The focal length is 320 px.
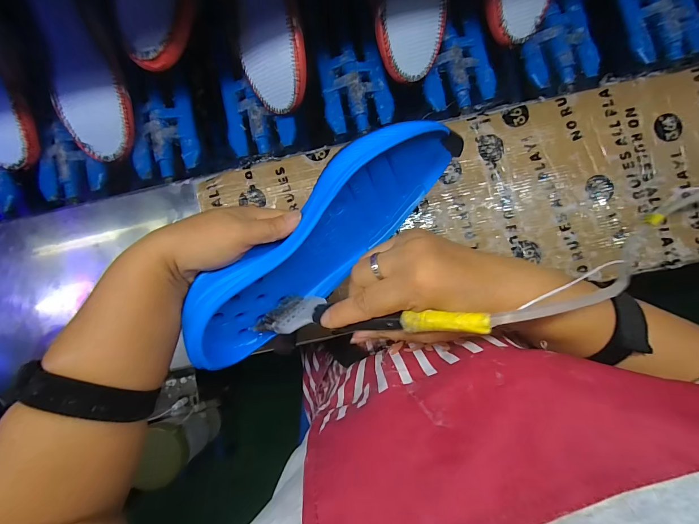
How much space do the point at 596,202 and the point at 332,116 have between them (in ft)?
1.167

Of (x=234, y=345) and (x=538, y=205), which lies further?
(x=538, y=205)

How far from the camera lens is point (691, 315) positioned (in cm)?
65.0

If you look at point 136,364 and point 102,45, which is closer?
point 136,364

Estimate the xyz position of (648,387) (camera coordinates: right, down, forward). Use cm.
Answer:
(15.5, 6.5, 16.8)

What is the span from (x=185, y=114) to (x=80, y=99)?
0.398 ft

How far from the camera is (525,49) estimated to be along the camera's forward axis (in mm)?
451

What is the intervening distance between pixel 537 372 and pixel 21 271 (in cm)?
60.5

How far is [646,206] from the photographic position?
39.3 centimetres

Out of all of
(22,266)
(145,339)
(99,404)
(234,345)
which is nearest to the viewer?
(99,404)

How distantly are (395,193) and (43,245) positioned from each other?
1.529ft

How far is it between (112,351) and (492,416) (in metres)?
0.234

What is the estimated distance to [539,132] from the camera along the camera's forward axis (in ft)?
1.317

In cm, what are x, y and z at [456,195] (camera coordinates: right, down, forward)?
(13.2, -8.3, 40.2)

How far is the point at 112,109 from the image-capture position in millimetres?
426

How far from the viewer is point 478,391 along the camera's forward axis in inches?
6.85

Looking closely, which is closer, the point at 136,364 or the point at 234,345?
the point at 136,364

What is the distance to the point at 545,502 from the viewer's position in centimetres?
13.1

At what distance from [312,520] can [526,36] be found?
56.3 cm

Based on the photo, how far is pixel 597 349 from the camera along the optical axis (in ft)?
0.713

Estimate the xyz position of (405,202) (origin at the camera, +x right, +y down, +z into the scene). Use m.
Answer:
(0.054, -0.057, 0.311)

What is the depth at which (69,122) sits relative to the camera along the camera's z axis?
1.395ft

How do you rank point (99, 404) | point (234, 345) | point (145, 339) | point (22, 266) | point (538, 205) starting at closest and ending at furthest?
point (99, 404), point (145, 339), point (234, 345), point (538, 205), point (22, 266)
